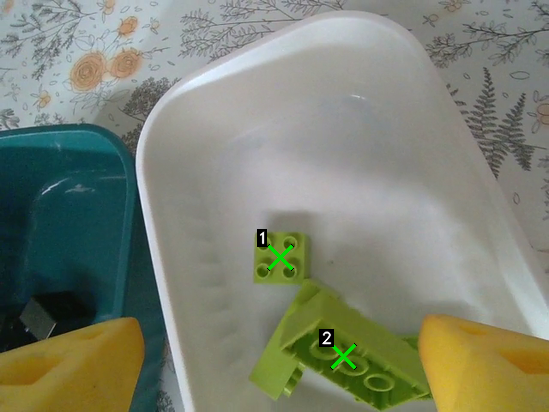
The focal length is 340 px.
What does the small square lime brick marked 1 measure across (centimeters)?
about 3.3 centimeters
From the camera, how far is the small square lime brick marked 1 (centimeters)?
about 20.1 centimeters
